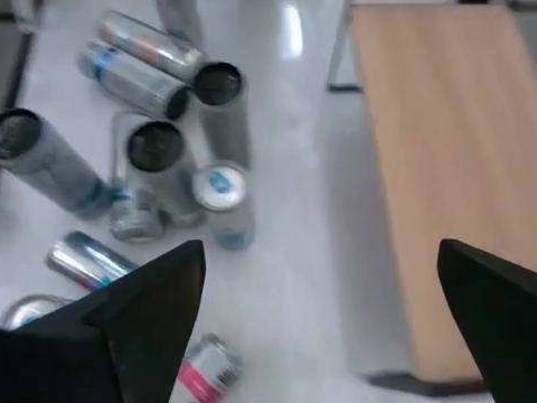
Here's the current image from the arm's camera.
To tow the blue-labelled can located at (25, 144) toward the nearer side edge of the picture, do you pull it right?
No
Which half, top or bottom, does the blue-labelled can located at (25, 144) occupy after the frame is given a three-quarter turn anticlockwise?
Top
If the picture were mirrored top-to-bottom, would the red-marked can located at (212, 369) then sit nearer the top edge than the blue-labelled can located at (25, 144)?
Yes
